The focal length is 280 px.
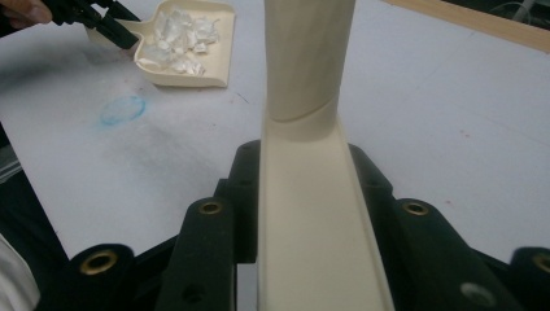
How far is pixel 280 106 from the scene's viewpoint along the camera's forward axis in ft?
0.310

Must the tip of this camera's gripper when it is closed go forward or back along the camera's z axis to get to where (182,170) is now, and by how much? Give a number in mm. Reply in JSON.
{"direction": "forward", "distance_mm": 140}

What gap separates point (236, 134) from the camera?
27.5cm

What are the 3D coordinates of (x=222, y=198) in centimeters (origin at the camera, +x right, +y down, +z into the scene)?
(-1.4, 1.2, 7.7)

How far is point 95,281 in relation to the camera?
5.4cm

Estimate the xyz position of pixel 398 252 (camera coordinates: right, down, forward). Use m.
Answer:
(0.029, 0.022, 0.065)

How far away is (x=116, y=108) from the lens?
0.310 m

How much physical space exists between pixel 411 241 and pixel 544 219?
223 millimetres

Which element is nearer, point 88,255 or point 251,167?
point 88,255

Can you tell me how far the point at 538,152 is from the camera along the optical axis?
242mm

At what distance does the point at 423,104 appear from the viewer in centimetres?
28.5

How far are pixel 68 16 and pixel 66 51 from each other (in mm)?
108

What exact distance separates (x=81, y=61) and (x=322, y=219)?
42.6 cm

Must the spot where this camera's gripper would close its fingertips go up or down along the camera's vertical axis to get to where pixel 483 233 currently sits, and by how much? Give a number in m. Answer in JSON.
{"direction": "down", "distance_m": 0.048}

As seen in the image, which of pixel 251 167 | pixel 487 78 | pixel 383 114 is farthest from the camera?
pixel 487 78

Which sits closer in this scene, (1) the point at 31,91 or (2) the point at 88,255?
(2) the point at 88,255

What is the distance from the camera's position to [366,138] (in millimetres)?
263

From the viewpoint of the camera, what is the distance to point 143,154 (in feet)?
0.876

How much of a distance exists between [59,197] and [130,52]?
22.0 cm

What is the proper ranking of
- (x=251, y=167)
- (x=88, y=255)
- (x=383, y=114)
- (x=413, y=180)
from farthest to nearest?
1. (x=383, y=114)
2. (x=413, y=180)
3. (x=251, y=167)
4. (x=88, y=255)

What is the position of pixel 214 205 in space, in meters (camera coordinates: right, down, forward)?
(-0.016, 0.013, 0.075)

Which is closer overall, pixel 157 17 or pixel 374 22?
pixel 157 17

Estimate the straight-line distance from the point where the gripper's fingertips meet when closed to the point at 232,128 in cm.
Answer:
17.8

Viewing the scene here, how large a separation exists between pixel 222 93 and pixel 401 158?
19.6cm

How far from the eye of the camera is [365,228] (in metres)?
0.071

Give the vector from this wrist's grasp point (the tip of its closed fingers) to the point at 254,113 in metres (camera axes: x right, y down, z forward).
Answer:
(-0.029, -0.053, 0.179)

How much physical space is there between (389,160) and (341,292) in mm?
207
